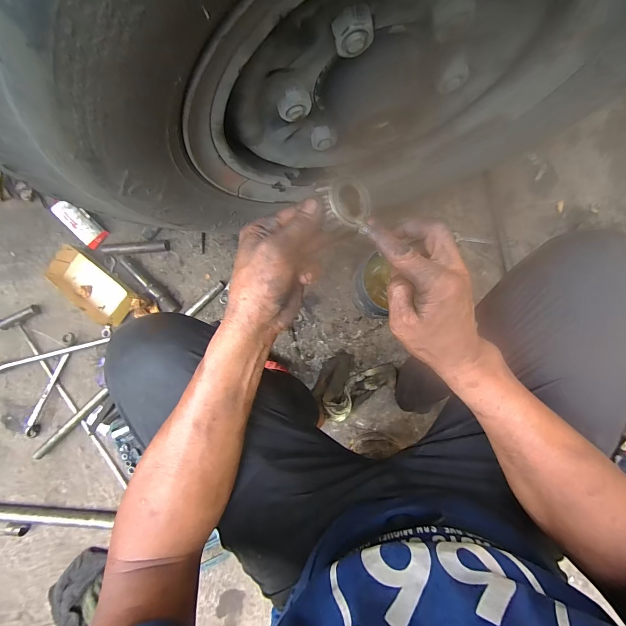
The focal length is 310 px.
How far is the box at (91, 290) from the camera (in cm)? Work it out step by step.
Edges: (53, 258), (126, 316)
Actual size ≈ 23.0 cm
Size in pixels = √((126 - 53)² + (316 - 258)²) = 93 px
Depth = focal length · actual size / size in pixels = 310 · 23.0 / 93 = 76.7 cm
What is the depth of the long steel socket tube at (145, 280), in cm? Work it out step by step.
Edges: (126, 255), (174, 311)
Actual size ≈ 18.3 cm
Size in pixels = √((174 - 126)² + (311 - 255)²) = 74 px
Depth = focal length · actual size / size in pixels = 310 · 18.3 / 74 = 76.7 cm
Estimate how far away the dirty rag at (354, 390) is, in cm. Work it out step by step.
Edges: (321, 421), (394, 365)
Actual size ≈ 21.5 cm
Size in pixels = √((394 - 321)² + (421 - 365)²) = 92 px
Depth = focal length · actual size / size in pixels = 310 · 21.5 / 92 = 72.4 cm
